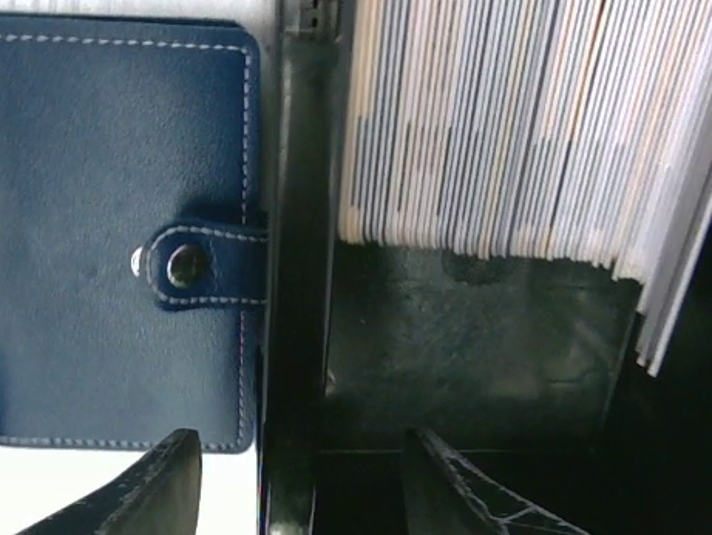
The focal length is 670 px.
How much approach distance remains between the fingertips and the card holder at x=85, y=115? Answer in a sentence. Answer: To be level with the card holder at x=85, y=115, the gripper must still advance 0.052 meters.
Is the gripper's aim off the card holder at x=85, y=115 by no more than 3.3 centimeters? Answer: no
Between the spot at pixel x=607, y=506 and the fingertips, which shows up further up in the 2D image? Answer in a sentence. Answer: In the 2D image, the fingertips appear further up.
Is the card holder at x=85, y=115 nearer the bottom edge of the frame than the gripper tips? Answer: No.
